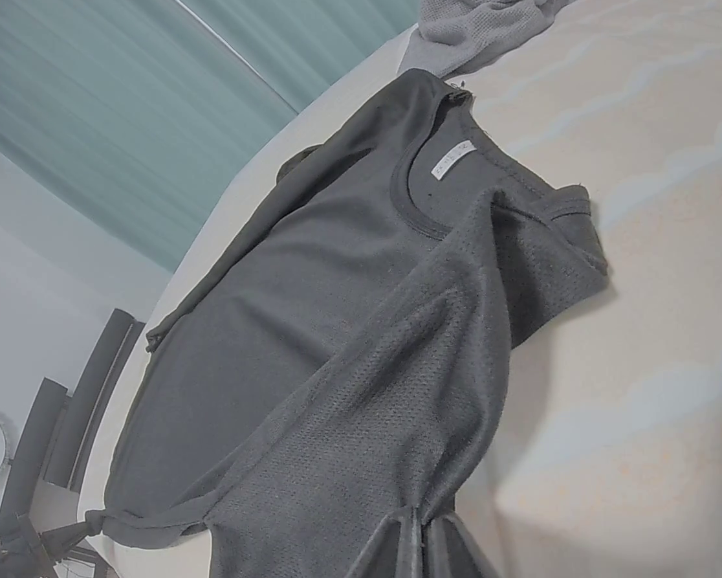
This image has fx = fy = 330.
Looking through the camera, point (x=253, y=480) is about 14.3 cm away.
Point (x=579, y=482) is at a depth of 6.6 cm.
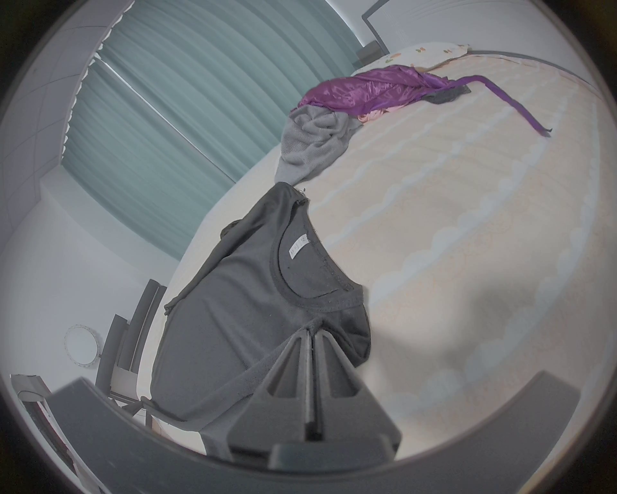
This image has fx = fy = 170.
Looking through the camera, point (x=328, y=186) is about 25.1 cm away.
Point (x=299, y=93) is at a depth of 106.6 cm.
